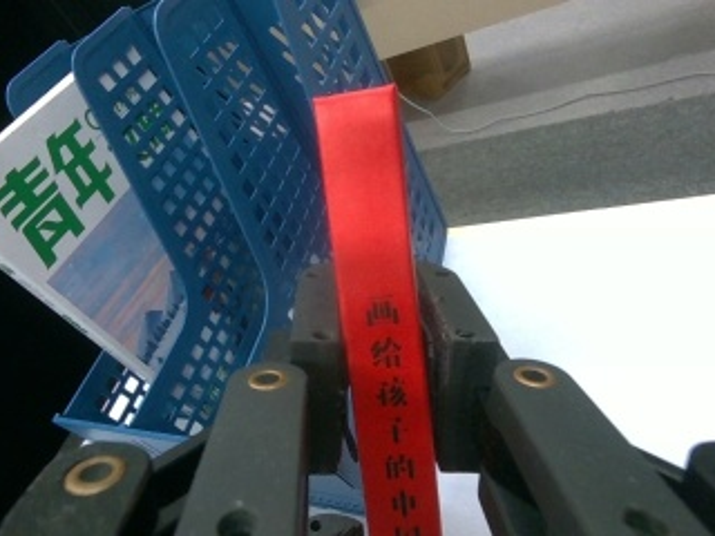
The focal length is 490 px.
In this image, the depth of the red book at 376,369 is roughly 0.081 meters.
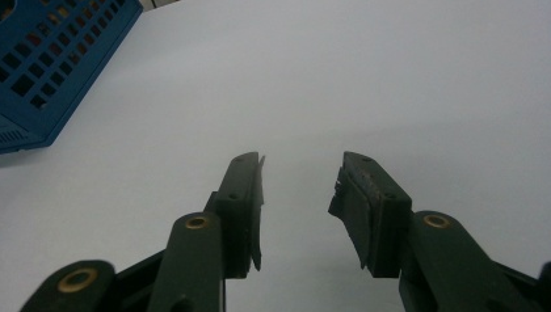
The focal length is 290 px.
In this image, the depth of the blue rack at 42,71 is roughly 0.284 meters.
